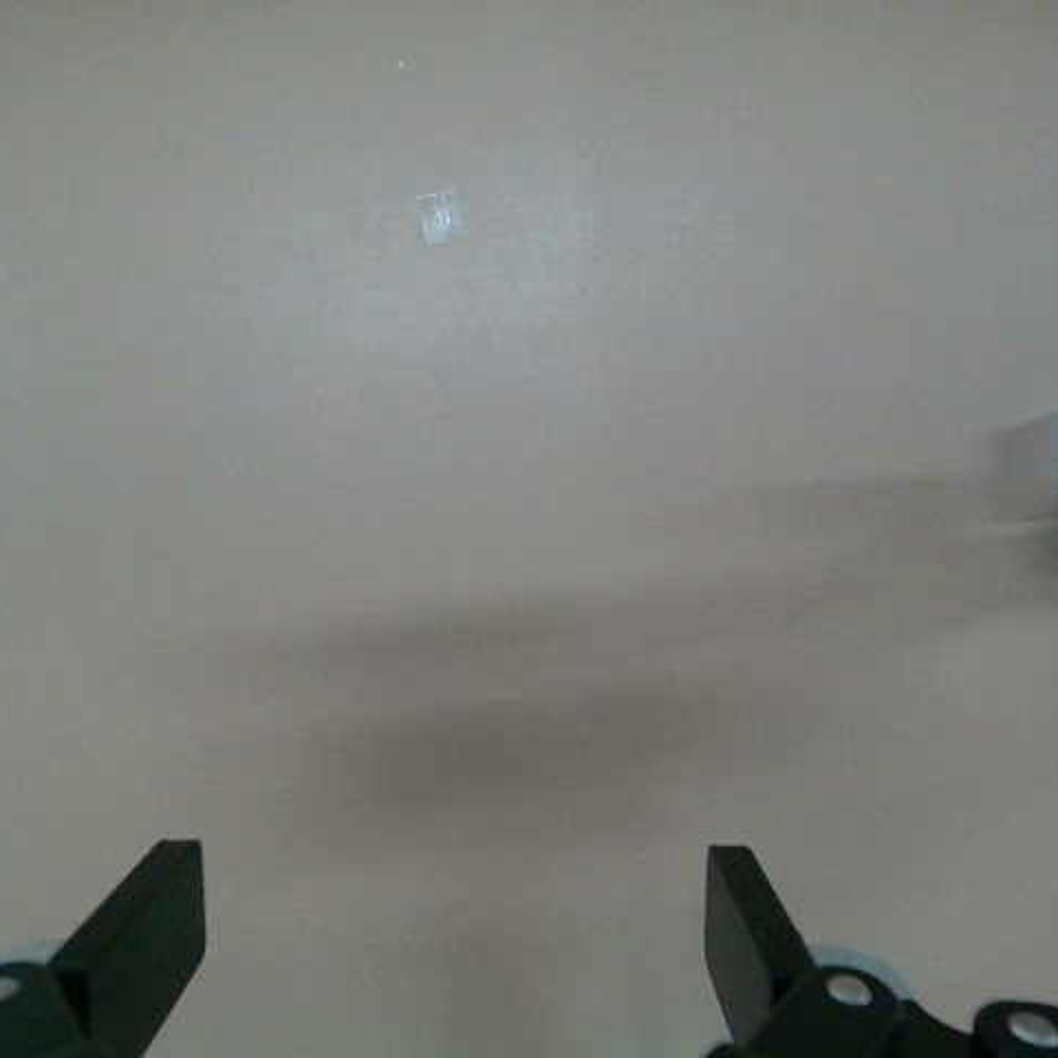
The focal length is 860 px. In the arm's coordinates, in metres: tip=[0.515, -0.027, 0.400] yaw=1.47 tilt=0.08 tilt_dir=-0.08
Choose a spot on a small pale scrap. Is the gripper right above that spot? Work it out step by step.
Small pale scrap: at (444, 225)
Where the gripper would land: (494, 527)
Offset right in the picture: about -0.027 m
Offset up in the picture: about 0.191 m
Picture right, in the arm's axes = (cos(yaw), sin(yaw)) = (cos(1.47), sin(1.47)) = (0.101, 0.995)
Picture up, in the arm's axes = (-sin(yaw), cos(yaw)) = (-0.995, 0.101)
Move = offset right * picture right + offset up * picture up = -0.027 * (0.101, 0.995) + 0.191 * (-0.995, 0.101) = (-0.193, -0.008) m
New position = tip + move = (0.515, -0.027) + (-0.193, -0.008) = (0.322, -0.035) m
Length of the move = sqrt((-0.193)^2 + (-0.008)^2) = 0.193 m
Lined up (within 0.02 m)? 0.193 >= 0.02, so no
